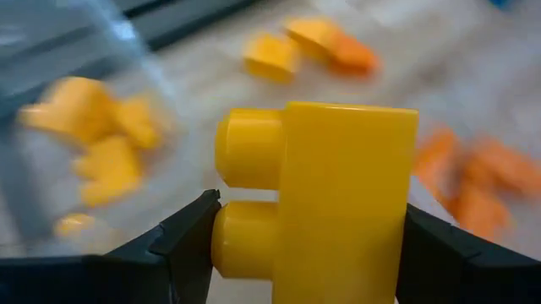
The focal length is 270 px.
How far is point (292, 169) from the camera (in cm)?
8.0
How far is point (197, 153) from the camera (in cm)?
33.3
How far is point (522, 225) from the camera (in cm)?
32.4
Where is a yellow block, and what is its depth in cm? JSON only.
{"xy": [271, 51], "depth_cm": 35.6}
